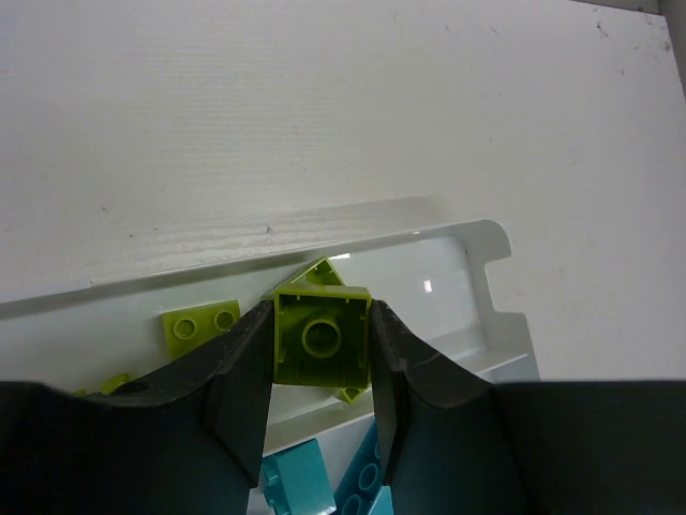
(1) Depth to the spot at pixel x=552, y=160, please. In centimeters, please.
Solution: ~32 cm
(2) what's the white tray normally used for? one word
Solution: storage
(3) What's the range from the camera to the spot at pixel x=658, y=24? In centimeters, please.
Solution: ~41 cm
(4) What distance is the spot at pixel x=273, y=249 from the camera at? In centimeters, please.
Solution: ~22 cm
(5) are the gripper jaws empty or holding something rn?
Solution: holding something
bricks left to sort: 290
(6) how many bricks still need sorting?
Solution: There are 290 bricks left to sort.
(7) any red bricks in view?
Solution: No, there aren't any red bricks in view.
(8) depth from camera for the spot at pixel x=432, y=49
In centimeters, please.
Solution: ~28 cm
